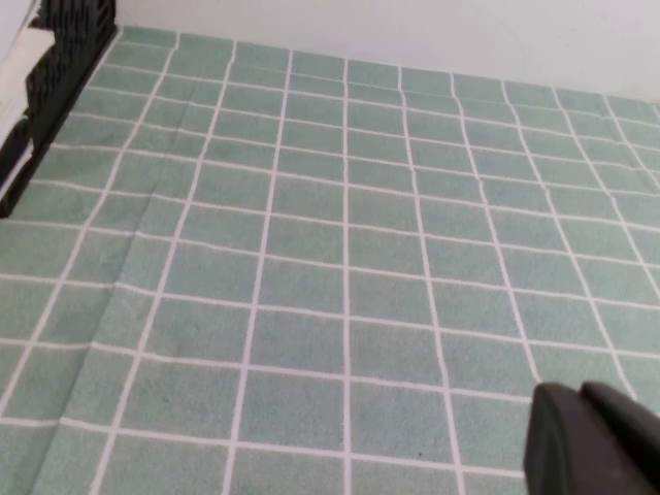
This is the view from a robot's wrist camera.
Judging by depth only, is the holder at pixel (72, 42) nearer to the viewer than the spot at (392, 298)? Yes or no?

no

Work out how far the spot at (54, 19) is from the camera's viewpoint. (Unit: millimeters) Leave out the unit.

368

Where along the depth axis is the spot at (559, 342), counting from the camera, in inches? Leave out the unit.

13.2

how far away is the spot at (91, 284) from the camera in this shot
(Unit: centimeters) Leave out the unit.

30.5

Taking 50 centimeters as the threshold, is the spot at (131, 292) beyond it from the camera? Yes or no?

no

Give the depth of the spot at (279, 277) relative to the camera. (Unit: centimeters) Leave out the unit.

33.4

